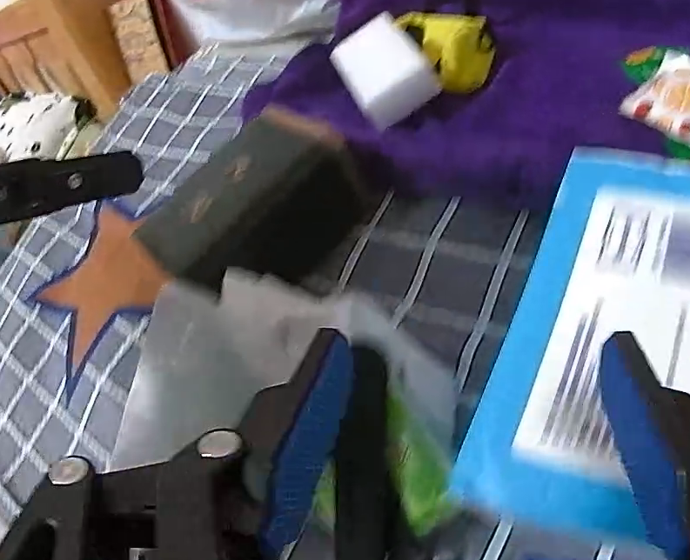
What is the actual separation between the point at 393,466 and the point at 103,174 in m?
0.161

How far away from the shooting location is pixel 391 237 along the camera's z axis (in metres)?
0.307

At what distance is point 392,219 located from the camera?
31.4 cm

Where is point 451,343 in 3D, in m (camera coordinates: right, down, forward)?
(0.051, 0.031, 0.256)

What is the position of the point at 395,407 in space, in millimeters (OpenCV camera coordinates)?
(18, 48, 199)

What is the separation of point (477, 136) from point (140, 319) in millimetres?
251

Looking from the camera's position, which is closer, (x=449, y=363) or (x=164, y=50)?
(x=449, y=363)

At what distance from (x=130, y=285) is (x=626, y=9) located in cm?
42.3

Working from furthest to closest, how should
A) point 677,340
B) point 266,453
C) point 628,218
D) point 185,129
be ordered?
point 185,129 > point 628,218 > point 677,340 > point 266,453

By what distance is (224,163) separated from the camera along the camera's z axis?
305 millimetres

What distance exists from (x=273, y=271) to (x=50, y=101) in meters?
1.259

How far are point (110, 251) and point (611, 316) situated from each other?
0.370 m

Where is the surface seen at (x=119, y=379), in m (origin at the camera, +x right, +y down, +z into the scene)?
(-0.148, 0.067, 0.323)

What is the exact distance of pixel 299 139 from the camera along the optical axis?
0.957 feet

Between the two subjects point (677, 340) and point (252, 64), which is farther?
point (252, 64)

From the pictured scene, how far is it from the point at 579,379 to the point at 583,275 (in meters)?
0.042

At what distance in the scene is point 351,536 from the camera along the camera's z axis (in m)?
0.195

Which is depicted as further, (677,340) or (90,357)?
(90,357)

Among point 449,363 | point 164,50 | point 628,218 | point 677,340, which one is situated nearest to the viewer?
point 677,340

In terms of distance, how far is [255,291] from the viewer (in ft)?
0.845

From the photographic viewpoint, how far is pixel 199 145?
0.447 meters

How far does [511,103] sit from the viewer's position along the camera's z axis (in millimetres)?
326

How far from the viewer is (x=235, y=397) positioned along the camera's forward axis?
244 millimetres
